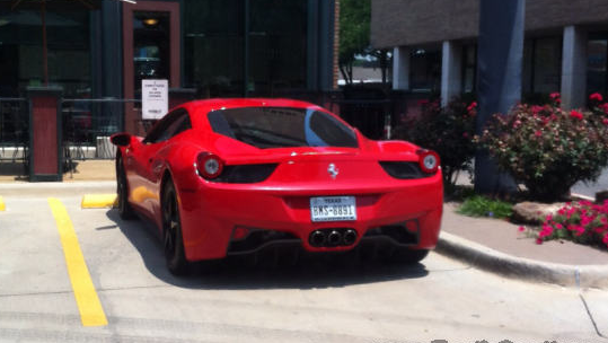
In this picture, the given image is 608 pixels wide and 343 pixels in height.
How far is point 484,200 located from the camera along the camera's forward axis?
29.1 ft

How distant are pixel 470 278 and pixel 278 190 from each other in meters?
1.85

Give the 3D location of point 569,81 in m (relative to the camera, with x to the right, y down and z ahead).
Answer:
(9.95, -3.37, 30.73)

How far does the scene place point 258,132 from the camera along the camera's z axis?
667 centimetres

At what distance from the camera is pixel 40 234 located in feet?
26.8

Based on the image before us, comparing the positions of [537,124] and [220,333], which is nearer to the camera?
[220,333]

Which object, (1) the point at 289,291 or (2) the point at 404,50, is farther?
(2) the point at 404,50

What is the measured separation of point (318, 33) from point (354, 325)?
40.8ft

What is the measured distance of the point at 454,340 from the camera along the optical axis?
199 inches

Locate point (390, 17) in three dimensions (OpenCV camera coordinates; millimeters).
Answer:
(4801, -8517, 45020)

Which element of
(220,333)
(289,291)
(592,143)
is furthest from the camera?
(592,143)

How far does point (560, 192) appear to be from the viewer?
28.9 ft

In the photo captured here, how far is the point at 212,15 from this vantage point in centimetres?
1668

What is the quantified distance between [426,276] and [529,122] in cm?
293

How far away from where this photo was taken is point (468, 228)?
7967 mm

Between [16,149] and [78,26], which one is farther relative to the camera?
[78,26]

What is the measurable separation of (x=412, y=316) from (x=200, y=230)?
5.38 feet

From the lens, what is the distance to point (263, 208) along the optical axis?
5.83 metres

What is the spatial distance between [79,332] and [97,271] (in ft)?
5.35

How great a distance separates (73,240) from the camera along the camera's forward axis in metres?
7.88

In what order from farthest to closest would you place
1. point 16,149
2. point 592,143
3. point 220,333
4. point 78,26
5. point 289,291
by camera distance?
1. point 78,26
2. point 16,149
3. point 592,143
4. point 289,291
5. point 220,333

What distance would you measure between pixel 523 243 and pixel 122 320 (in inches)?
146

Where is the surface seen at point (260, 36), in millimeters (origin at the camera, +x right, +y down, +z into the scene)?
(-921, -2820, 16949)
